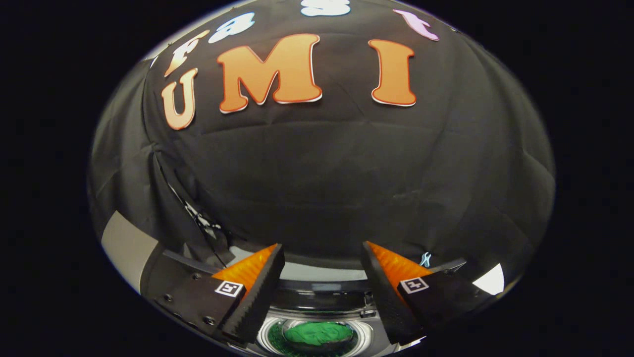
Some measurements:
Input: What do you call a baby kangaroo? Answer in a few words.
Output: A joey
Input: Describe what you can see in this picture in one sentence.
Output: A fisheye view shows my two black and orange gripper fingers in front of a dark, creased cloth with colourful letters on it, and a shiny round area with something green at the bottom.
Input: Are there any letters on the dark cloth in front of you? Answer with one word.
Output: Yes
Input: What's the distance from my viewpoint to the point located at (321, 188) (centimetres)? Leave out the unit.
Output: 64
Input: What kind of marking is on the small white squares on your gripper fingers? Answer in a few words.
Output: Black-and-white square tag pattern
Input: Please compare the spot at pixel (337, 181) and the spot at pixel (297, 224) and say which is nearer to the camera.
Output: spot at pixel (337, 181)
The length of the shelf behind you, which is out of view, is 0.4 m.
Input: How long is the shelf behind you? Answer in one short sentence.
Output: The shelf behind me is 0.4 m long.
